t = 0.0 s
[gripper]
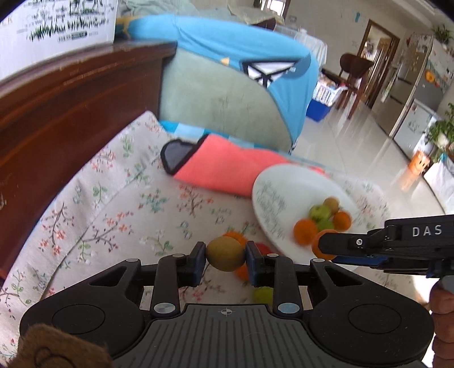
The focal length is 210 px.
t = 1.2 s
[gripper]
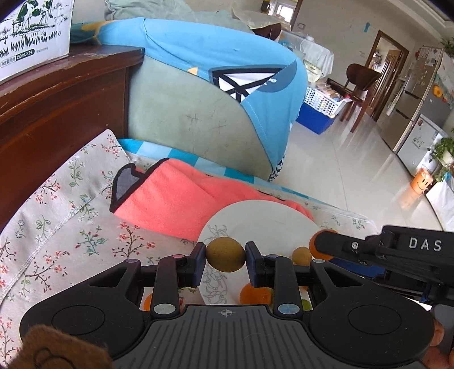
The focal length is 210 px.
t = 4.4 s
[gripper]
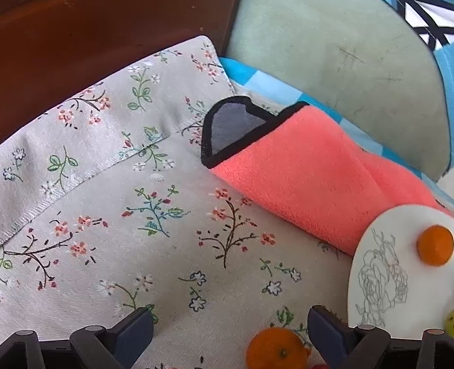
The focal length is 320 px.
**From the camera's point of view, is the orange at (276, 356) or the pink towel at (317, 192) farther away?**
pink towel

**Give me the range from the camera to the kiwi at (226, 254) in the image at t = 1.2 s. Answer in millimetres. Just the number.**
127

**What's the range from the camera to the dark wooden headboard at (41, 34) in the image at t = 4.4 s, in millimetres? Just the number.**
169

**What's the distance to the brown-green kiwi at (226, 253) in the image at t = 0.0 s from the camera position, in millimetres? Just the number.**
130

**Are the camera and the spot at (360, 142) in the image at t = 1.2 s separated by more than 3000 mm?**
No.

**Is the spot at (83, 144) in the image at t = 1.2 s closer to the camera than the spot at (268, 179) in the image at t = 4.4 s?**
No.

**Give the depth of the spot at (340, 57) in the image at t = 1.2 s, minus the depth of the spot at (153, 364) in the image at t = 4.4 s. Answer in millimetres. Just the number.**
2982

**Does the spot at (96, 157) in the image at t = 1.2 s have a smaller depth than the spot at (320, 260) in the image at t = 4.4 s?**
No.

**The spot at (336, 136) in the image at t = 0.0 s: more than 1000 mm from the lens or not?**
Yes.

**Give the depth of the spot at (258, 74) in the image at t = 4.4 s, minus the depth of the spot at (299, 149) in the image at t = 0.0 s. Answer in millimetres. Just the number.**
-840

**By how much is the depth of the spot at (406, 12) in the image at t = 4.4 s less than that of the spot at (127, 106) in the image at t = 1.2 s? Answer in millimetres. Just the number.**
129

